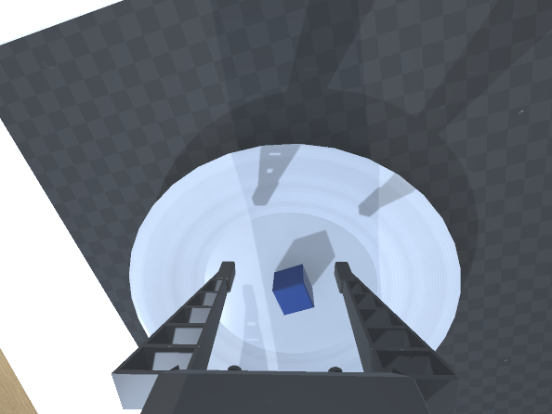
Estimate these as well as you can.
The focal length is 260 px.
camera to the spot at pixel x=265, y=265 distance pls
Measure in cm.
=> 21.7 cm.
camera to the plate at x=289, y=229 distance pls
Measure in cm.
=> 20.3 cm.
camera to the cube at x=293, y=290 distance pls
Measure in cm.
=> 19.4 cm.
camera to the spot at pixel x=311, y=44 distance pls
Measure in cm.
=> 15.9 cm.
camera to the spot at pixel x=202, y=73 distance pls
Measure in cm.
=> 16.9 cm.
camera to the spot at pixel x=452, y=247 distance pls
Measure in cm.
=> 18.0 cm.
